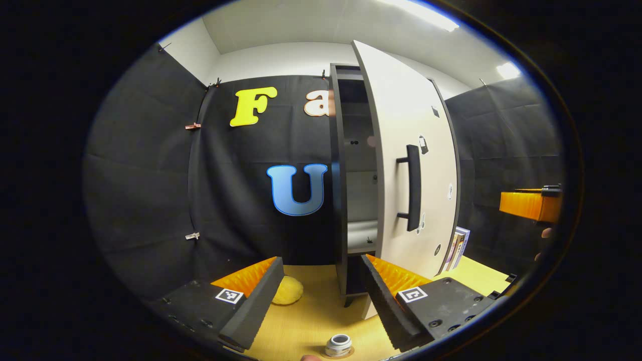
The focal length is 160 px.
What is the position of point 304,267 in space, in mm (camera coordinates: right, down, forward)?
(-81, 534, 763)

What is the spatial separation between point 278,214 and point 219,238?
415mm

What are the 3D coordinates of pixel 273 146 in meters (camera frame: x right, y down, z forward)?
(-0.248, -0.217, 0.816)

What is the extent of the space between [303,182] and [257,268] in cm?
72.2

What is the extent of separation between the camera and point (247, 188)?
31.52 inches

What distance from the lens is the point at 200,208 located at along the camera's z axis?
725 millimetres

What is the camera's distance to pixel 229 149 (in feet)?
2.58

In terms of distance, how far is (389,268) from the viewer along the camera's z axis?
0.10 meters

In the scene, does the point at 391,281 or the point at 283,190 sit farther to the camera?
the point at 283,190

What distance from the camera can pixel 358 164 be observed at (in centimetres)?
66.8

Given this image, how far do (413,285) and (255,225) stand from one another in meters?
0.87

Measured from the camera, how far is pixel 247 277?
0.307ft

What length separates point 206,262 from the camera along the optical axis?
27.42 inches

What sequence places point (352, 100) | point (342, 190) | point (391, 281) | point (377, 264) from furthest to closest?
point (352, 100)
point (342, 190)
point (377, 264)
point (391, 281)

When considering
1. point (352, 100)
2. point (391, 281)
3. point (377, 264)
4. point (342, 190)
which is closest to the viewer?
point (391, 281)

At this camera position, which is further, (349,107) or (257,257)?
(257,257)

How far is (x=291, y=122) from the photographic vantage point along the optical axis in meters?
0.82

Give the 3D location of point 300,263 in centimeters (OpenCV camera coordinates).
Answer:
(-11.3, 54.4, 83.1)

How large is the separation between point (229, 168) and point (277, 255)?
621 millimetres

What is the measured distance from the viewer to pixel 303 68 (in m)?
0.84

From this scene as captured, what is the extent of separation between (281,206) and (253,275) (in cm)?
73.7

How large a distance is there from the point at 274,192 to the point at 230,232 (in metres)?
0.39

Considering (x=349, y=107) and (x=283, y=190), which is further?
(x=283, y=190)
